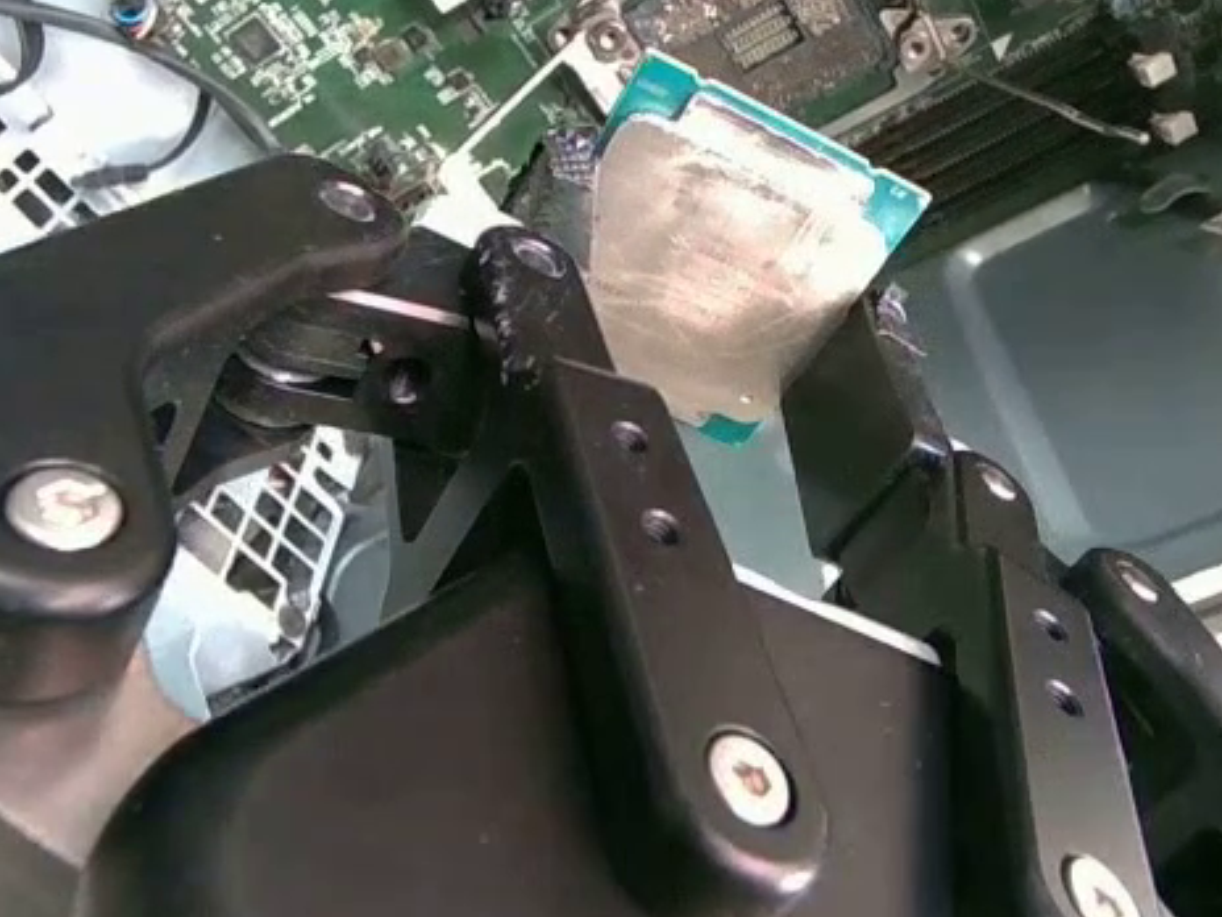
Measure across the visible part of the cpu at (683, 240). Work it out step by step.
True span ≈ 4.0 cm
Endpoints: (593, 192), (836, 323)
Apparent span = √((836 - 593)² + (323 - 192)²) = 276 px
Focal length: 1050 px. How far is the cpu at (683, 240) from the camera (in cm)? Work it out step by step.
Depth = focal length × true span / apparent span = 1050 × 4.0 / 276 = 15.2 cm
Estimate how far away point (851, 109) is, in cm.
29.9
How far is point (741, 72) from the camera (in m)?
0.29
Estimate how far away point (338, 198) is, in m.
0.10
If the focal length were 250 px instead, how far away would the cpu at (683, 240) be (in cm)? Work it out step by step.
Depth = focal length × true span / apparent span = 250 × 4.0 / 276 = 3.6 cm
